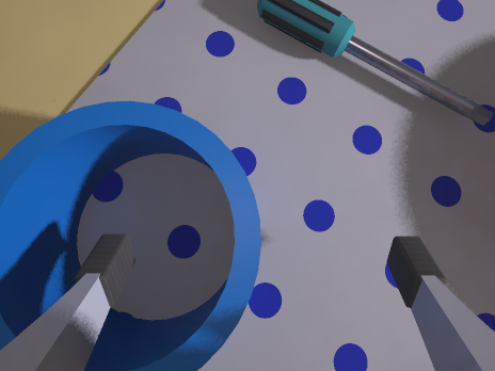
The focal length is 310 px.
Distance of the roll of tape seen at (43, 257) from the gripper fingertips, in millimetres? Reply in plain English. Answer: The straight-line distance between the gripper tips and the roll of tape seen at (43, 257) is 85 mm.
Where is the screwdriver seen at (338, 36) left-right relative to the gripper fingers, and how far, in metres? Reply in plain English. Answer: With respect to the gripper tips, the lateral displacement of the screwdriver seen at (338, 36) is 0.037 m right.
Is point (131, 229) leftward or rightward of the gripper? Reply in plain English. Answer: To line up with point (131, 229), the gripper must shift left.
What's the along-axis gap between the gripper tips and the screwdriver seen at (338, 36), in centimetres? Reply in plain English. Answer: Looking down the gripper's axis, the fingertips are behind the screwdriver seen at (338, 36) by 7.4 cm.
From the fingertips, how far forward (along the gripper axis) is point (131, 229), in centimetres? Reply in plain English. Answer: Projected onto the approach axis, the distance from the fingertips to point (131, 229) comes to 2.7 cm.
